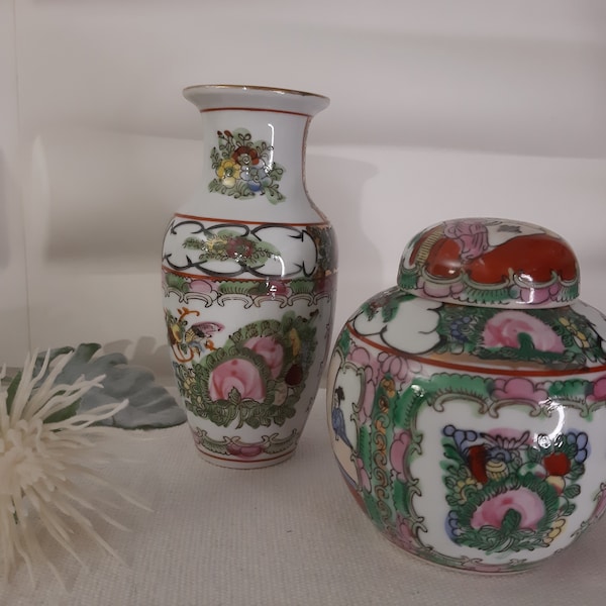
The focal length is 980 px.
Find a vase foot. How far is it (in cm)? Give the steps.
Position in the image: (243, 461)
Endpoints: (200, 457), (288, 459)
Span in pixels = √((288 - 200)² + (459 - 457)²) = 88 px
True span ≈ 3.8 cm
Depth = focal length × true span / span in pixels = 980 × 3.8 / 88 = 42.3 cm
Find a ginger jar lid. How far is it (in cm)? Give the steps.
Position in the image: (491, 265)
Endpoints: (402, 259), (578, 271)
Span in pixels = √((578 - 402)² + (271 - 259)²) = 176 px
True span ≈ 6.0 cm
Depth = focal length × true span / span in pixels = 980 × 6.0 / 176 = 33.4 cm
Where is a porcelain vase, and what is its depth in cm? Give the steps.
Position in the image: (249, 279)
Endpoints: (243, 467), (256, 88)
Span in pixels = √((256 - 243)² + (467 - 88)²) = 379 px
True span ≈ 15.5 cm
Depth = focal length × true span / span in pixels = 980 × 15.5 / 379 = 40.1 cm
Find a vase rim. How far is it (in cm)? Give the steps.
Position in the image: (255, 98)
Endpoints: (183, 94), (329, 102)
Span in pixels = √((329 - 183)² + (102 - 94)²) = 146 px
True span ≈ 5.8 cm
Depth = focal length × true span / span in pixels = 980 × 5.8 / 146 = 38.9 cm
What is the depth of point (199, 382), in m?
0.41
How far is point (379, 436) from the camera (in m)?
0.33
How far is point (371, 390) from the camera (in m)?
0.33
